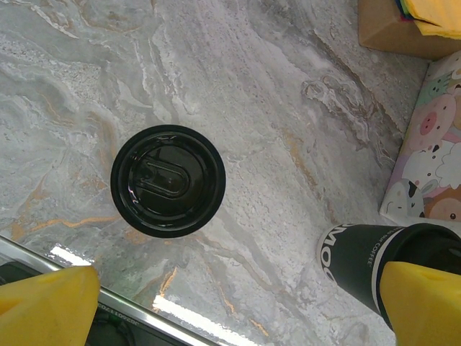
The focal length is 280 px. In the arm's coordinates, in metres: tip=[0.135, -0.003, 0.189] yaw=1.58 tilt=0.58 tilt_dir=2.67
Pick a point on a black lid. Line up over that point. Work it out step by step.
Black lid: at (168, 173)
Going straight down, the gripper lands at: (187, 226)
Gap right in the image ≈ -0.015 m
Gap up in the image ≈ 0.044 m
Image right, in the arm's axes = (cos(yaw), sin(yaw)) = (cos(1.58), sin(1.58)) = (-0.009, 1.000)
Image up, in the arm's axes = (-sin(yaw), cos(yaw)) = (-1.000, -0.009)
Move = gap right × image right + gap up × image up = -0.015 × (-0.009, 1.000) + 0.044 × (-1.000, -0.009) = (-0.044, -0.015) m
Target = tip + move = (0.135, -0.003) + (-0.044, -0.015) = (0.091, -0.018) m
Distance to move = √((-0.044)² + (-0.015)²) = 0.046 m
Already lined up (within 0.02 m)? 0.046 ≥ 0.02, so no
